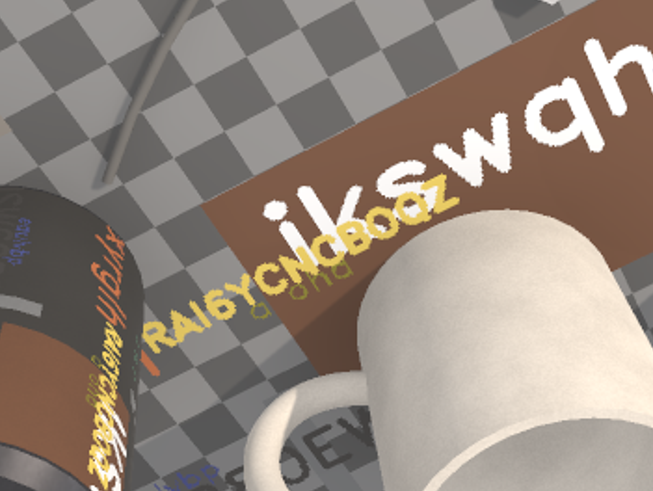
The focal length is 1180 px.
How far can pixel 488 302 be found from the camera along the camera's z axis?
1.013 ft

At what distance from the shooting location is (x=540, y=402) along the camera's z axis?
0.894 feet

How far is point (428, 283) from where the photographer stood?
0.328 metres

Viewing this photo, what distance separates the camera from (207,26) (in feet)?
1.014
